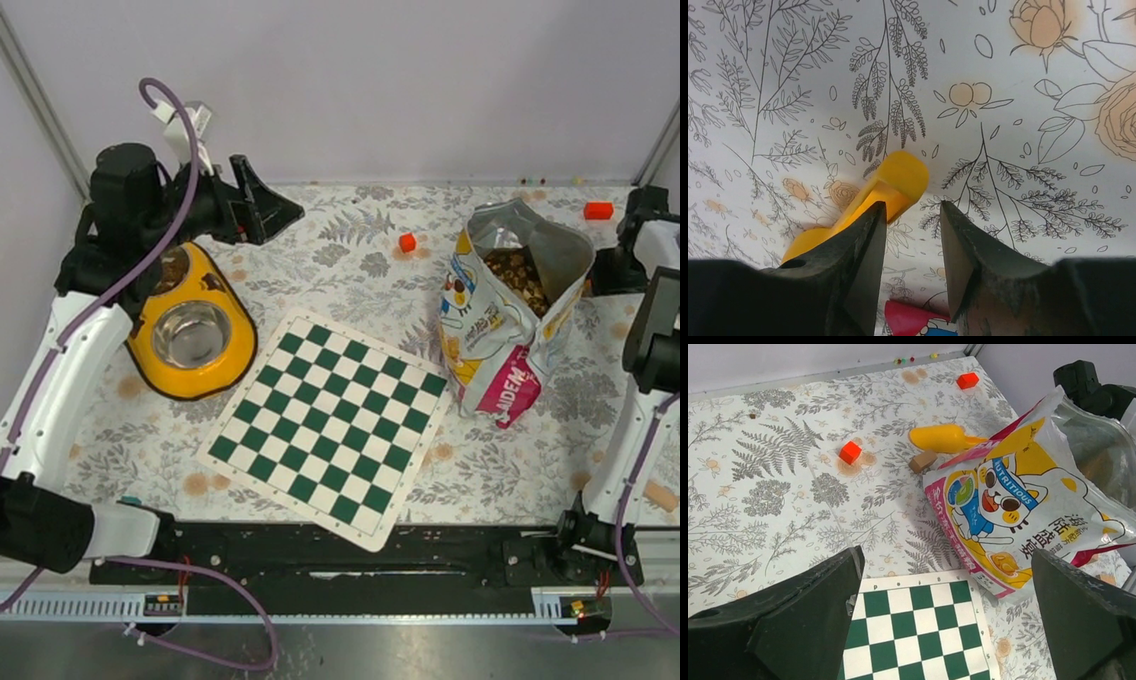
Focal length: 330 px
- depth of the scoop at pixel <942, 438>
A rough figure will do.
- 65 cm from the camera.
- Between the scoop at pixel <942, 438> and the bag at pixel <1022, 506>, what's the distance? A rough figure will do.
- My estimate is 28 cm.
- What is the depth value of the spot at pixel <1114, 474>? A rough figure will do.
- I'd say 44 cm.
- Give the depth of the bag at pixel <1022, 506> relative to the camera. A rough figure will do.
- Estimated at 42 cm.
- Relative to the camera, is the spot at pixel <831, 618> nearer than the spot at pixel <910, 674>?
- yes
- Which is farther from the spot the photo was taken from, the spot at pixel <1134, 503> or the spot at pixel <749, 384>?
- That's the spot at pixel <749, 384>.
- Need depth of the spot at pixel <868, 612> from the camera. A rough figure will do.
- Close to 49 cm.
